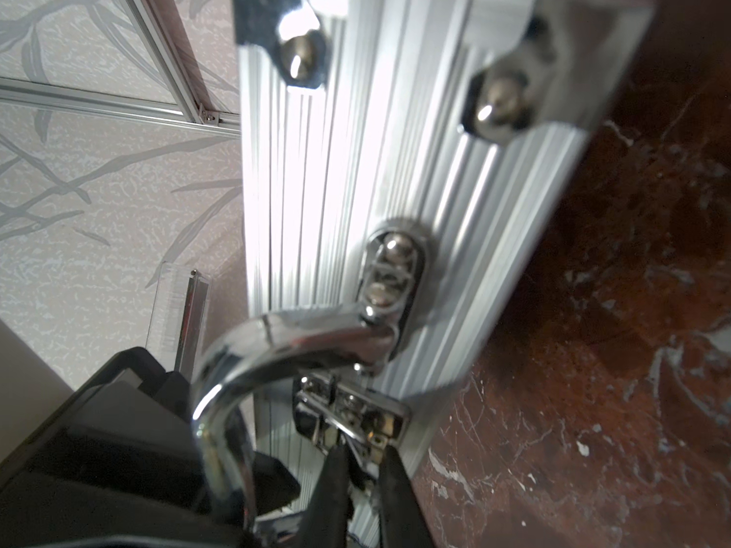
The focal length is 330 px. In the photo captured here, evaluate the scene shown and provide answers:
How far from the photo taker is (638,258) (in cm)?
13.1

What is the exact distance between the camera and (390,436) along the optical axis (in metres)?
0.09

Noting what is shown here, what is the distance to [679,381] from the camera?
11.4cm

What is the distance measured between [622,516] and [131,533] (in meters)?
0.17

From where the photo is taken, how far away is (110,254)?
641 mm

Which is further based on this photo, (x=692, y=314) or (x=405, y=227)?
(x=692, y=314)

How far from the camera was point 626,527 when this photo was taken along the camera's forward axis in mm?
128

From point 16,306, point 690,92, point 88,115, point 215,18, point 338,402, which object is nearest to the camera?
point 338,402

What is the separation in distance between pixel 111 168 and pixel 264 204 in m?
0.79

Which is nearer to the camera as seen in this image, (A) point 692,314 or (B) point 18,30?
(A) point 692,314

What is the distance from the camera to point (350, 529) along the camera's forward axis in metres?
0.11

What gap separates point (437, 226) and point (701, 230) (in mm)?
107

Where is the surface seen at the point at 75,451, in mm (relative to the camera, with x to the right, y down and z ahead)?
(-97, 55, 109)

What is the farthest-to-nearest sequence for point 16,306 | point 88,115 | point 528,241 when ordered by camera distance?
point 88,115 → point 16,306 → point 528,241

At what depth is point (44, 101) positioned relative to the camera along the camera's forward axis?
0.64 m

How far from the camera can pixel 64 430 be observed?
10.8cm

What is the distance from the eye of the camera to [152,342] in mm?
528

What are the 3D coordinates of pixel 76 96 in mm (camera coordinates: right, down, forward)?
(-576, -331, 645)

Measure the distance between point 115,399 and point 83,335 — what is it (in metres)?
0.67

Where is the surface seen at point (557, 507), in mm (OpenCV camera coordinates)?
(92, 104, 161)

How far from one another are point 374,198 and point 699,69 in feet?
0.44

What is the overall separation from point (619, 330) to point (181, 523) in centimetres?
16.4

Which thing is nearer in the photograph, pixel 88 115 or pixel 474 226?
pixel 474 226
